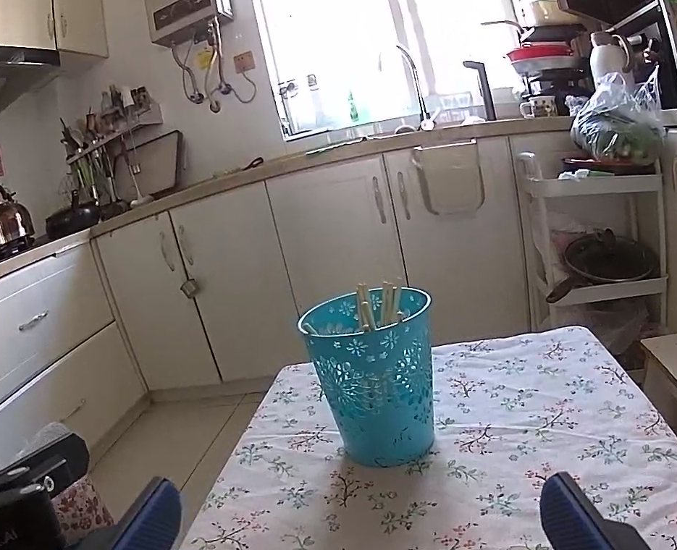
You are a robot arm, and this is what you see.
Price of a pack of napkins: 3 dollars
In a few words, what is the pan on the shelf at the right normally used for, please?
Frying or cooking food
How far is the worktop @ <488, 548> from the turquoise basket @ <374, 379> (centimeters)? No need to be exact.
18
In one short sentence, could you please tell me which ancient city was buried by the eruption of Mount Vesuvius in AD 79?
Pompeii was buried by the eruption.
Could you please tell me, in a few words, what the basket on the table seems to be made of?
Plastic
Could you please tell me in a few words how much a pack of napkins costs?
3 dollars
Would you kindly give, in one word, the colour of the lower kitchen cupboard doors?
White
